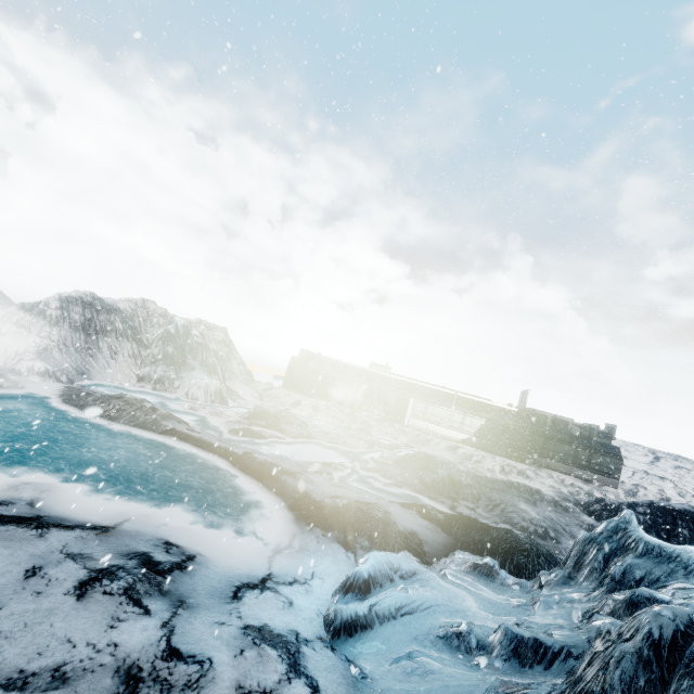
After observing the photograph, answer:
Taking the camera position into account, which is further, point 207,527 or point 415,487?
point 415,487

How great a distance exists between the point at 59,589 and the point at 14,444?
26.9 ft

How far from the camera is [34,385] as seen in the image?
16.6m

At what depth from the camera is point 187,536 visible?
8172mm

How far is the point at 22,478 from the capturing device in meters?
8.73

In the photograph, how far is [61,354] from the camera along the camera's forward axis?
20.3 meters

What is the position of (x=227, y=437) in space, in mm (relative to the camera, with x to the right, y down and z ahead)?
(-5951, 4497, 17234)

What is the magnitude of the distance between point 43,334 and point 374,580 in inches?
915

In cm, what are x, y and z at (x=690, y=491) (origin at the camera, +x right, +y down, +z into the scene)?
(3468, 1463, 3506)

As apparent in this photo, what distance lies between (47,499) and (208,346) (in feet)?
76.5

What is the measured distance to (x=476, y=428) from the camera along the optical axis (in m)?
32.8

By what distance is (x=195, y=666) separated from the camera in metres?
4.62

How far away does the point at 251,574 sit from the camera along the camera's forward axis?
736 cm

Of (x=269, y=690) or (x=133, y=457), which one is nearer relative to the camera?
(x=269, y=690)

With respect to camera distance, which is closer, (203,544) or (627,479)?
(203,544)

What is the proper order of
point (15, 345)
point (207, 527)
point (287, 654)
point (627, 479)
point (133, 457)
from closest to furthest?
point (287, 654) → point (207, 527) → point (133, 457) → point (15, 345) → point (627, 479)

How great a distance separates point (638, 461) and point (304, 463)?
46.9m

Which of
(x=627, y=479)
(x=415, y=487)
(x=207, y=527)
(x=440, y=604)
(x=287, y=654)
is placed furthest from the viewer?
(x=627, y=479)

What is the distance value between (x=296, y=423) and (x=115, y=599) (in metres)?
17.7

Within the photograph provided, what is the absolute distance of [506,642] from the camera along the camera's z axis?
17.1 ft

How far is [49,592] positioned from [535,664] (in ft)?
23.3

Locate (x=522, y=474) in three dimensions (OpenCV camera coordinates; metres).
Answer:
(13.65, 9.93, 27.05)

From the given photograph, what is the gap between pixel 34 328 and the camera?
20344 mm
